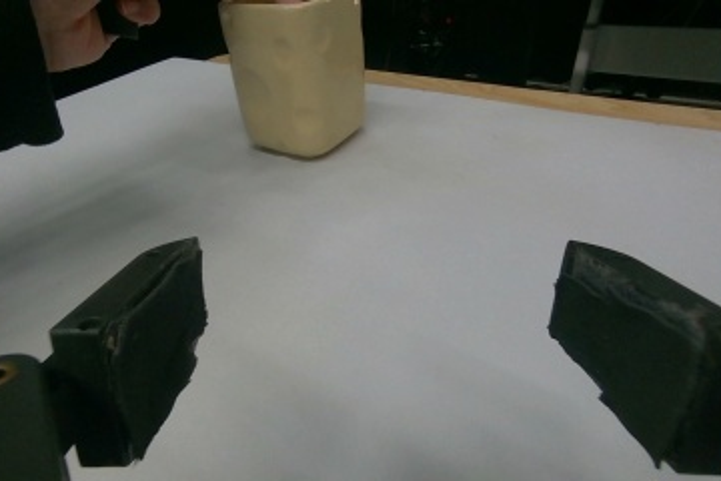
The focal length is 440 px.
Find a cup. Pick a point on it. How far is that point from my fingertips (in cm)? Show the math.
Where the fingertips would meet: pixel (368, 265), depth ≈ 11.2 cm
Cup: pixel (295, 43), depth ≈ 28.1 cm
Ahead = object depth − fingertip depth = 28.1 − 11.2 = 16.9 cm
Right of the fingertips ≈ -3.4 cm
Down from the fingertips ≈ -13.4 cm
Total distance = √(ahead² + right² + down²) = √(16.9² + (-3.4)² + (-13.4)²) = 21.8 cm
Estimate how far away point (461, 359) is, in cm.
18.5
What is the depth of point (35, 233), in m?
0.295
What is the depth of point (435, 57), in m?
1.790
